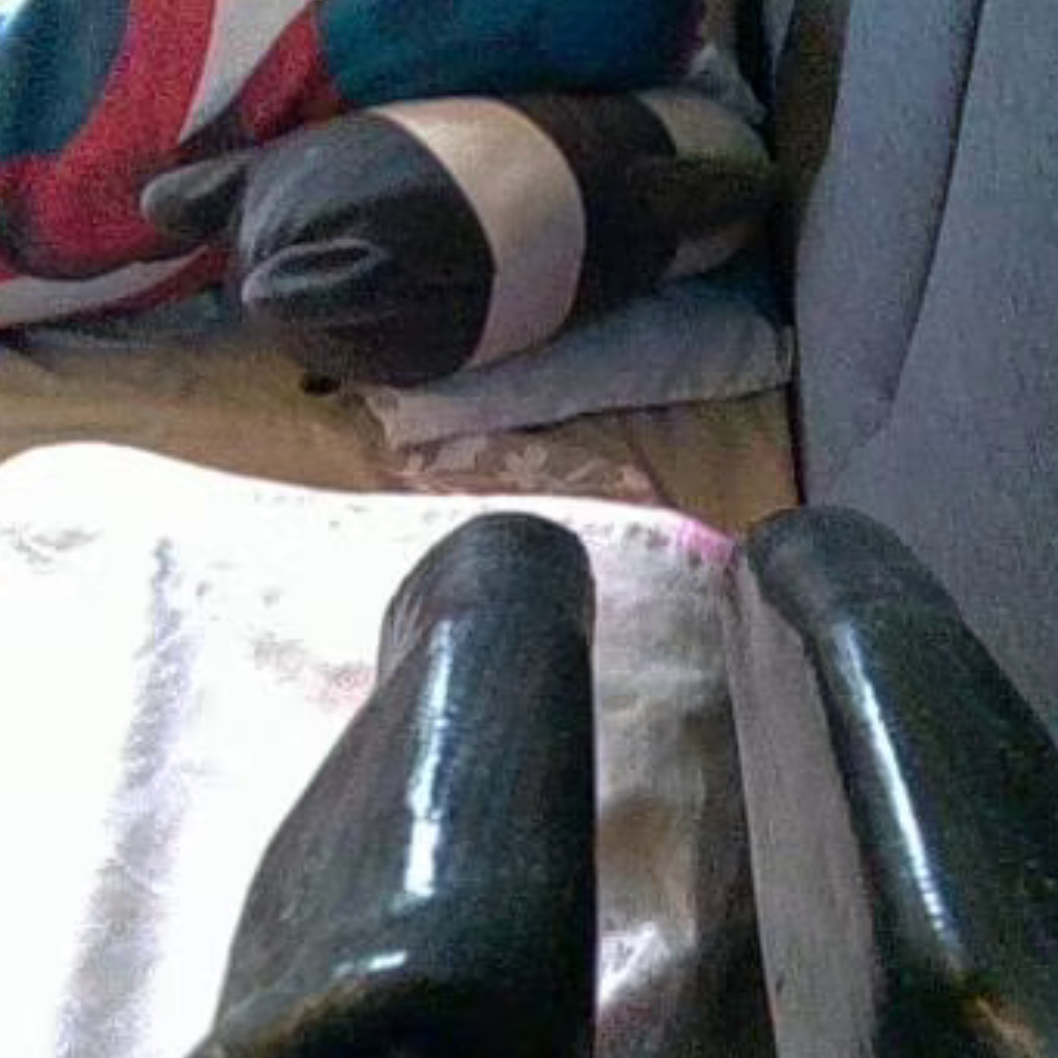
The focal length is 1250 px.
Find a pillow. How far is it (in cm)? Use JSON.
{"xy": [420, 237], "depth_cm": 60.1}
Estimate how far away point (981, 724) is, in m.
0.067
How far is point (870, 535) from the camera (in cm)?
9.1
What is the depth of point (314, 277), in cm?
58.8
